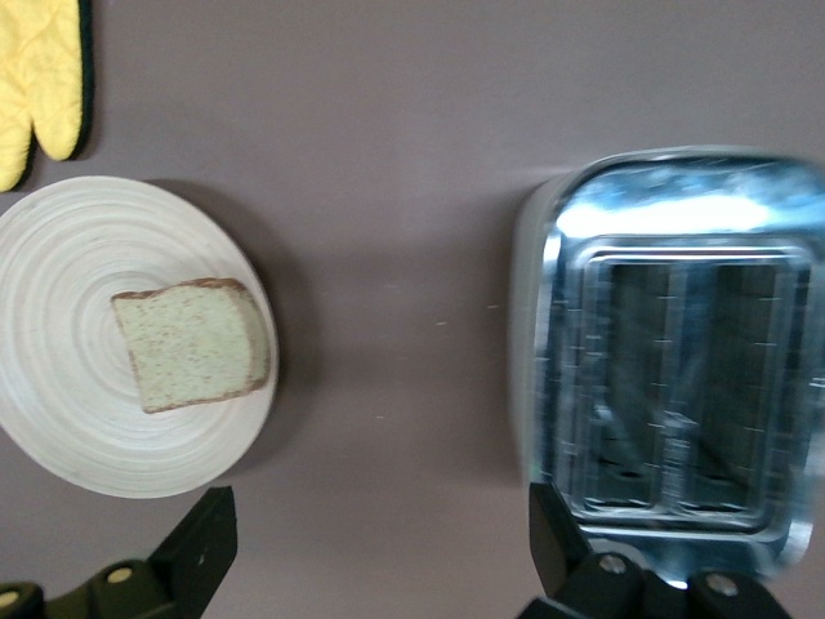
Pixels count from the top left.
Q: How far laterally do the gripper fingers have to travel to be aligned with the plate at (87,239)? Answer in mm. Return JSON. Use signs: + is right.
A: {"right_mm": -289}
Q: Guess how far the plate is from the lens. Answer in mm. Return JSON.
A: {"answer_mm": 456}
Q: In the gripper's camera frame: up or down to point at the plate? Return JSON.
A: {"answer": "up"}
